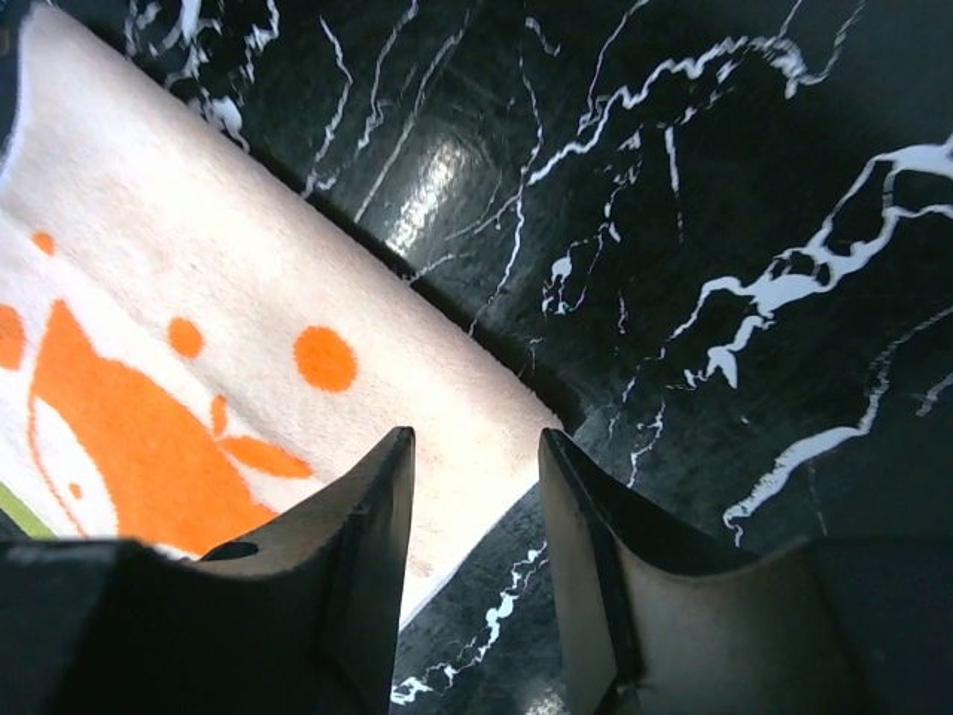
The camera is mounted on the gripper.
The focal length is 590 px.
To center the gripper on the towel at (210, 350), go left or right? Left for the towel at (210, 350).
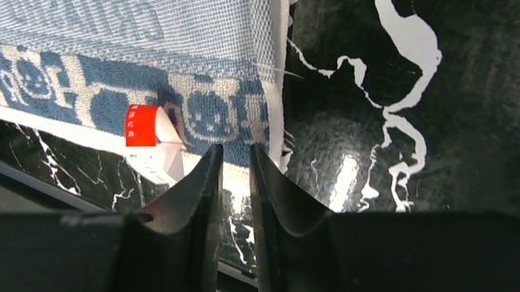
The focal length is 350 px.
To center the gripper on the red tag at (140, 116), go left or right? Left for the red tag at (140, 116).
